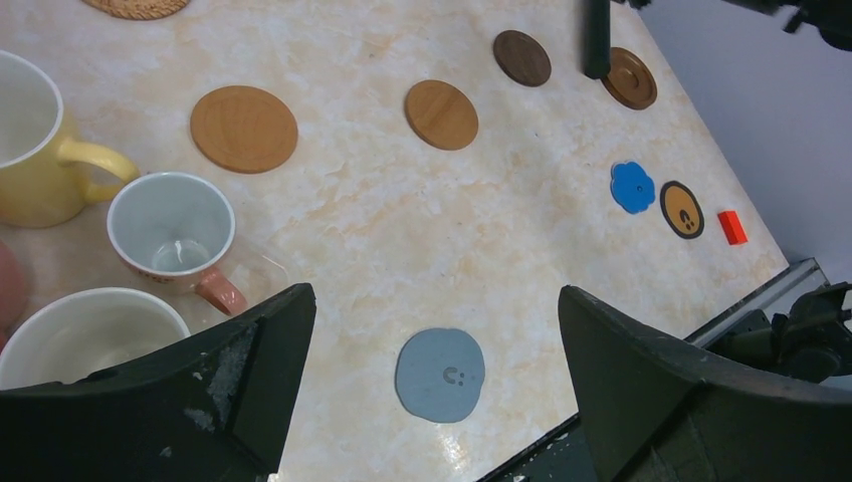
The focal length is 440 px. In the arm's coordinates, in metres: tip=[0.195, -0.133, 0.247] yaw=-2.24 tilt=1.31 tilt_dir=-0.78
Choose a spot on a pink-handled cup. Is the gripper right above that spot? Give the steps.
Pink-handled cup: at (170, 216)
Spot straight below the gripper: (320, 375)
Error right in the picture ~ -0.124 m
Error up in the picture ~ 0.098 m
Picture right, in the arm's axes = (cos(yaw), sin(yaw)) = (cos(-2.24), sin(-2.24)) = (-0.620, -0.784)
Picture up, in the arm's axes = (-sin(yaw), cos(yaw)) = (0.784, -0.620)
Move = error right * picture right + error up * picture up = -0.124 * (-0.620, -0.784) + 0.098 * (0.784, -0.620) = (0.154, 0.036) m
Goal = tip + move = (0.195, -0.133) + (0.154, 0.036) = (0.349, -0.097) m
Length of the move = sqrt(0.154**2 + 0.036**2) = 0.158 m
Lined up (within 0.02 m)? 0.158 >= 0.02, so no
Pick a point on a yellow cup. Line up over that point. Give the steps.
Yellow cup: at (48, 190)
Spot straight below the gripper: (320, 375)
Error right in the picture ~ -0.187 m
Error up in the picture ~ 0.093 m
Picture right, in the arm's axes = (cos(yaw), sin(yaw)) = (cos(-2.24), sin(-2.24)) = (-0.620, -0.784)
Picture up, in the arm's axes = (-sin(yaw), cos(yaw)) = (0.784, -0.620)
Move = error right * picture right + error up * picture up = -0.187 * (-0.620, -0.784) + 0.093 * (0.784, -0.620) = (0.189, 0.089) m
Goal = tip + move = (0.195, -0.133) + (0.189, 0.089) = (0.384, -0.044) m
Length of the move = sqrt(0.189**2 + 0.089**2) = 0.209 m
Lined up before moving (within 0.02 m)? 0.209 >= 0.02, so no
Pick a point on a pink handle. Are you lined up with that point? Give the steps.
Pink handle: at (214, 288)
Spot straight below the gripper: (320, 375)
Error right in the picture ~ -0.083 m
Error up in the picture ~ 0.041 m
Picture right, in the arm's axes = (cos(yaw), sin(yaw)) = (cos(-2.24), sin(-2.24)) = (-0.620, -0.784)
Picture up, in the arm's axes = (-sin(yaw), cos(yaw)) = (0.784, -0.620)
Move = error right * picture right + error up * picture up = -0.083 * (-0.620, -0.784) + 0.041 * (0.784, -0.620) = (0.084, 0.040) m
Goal = tip + move = (0.195, -0.133) + (0.084, 0.040) = (0.279, -0.093) m
Length of the move = sqrt(0.084**2 + 0.040**2) = 0.093 m
Lined up (within 0.02 m)? 0.093 >= 0.02, so no
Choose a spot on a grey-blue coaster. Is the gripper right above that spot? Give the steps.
Grey-blue coaster: at (442, 362)
Spot straight below the gripper: (320, 375)
Error right in the picture ~ 0.107 m
Error up in the picture ~ 0.017 m
Picture right, in the arm's axes = (cos(yaw), sin(yaw)) = (cos(-2.24), sin(-2.24)) = (-0.620, -0.784)
Picture up, in the arm's axes = (-sin(yaw), cos(yaw)) = (0.784, -0.620)
Move = error right * picture right + error up * picture up = 0.107 * (-0.620, -0.784) + 0.017 * (0.784, -0.620) = (-0.053, -0.094) m
Goal = tip + move = (0.195, -0.133) + (-0.053, -0.094) = (0.142, -0.227) m
Length of the move = sqrt((-0.053)**2 + (-0.094)**2) = 0.108 m
Lined up (within 0.02 m)? 0.108 >= 0.02, so no
